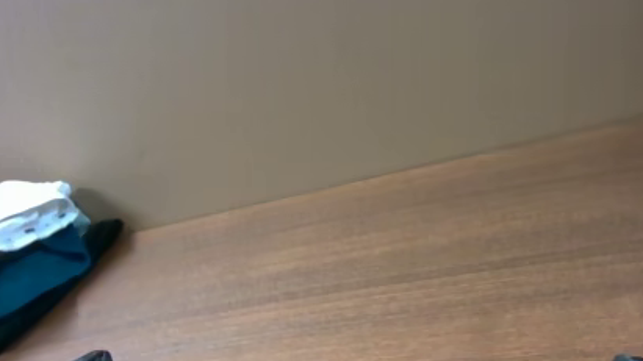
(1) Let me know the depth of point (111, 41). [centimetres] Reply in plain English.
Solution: Looks like 63.4 cm.
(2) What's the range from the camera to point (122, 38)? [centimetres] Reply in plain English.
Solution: Approximately 62.8 cm.
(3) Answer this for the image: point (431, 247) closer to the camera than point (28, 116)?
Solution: yes
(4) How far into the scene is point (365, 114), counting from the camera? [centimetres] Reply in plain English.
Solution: Approximately 60.9 cm.
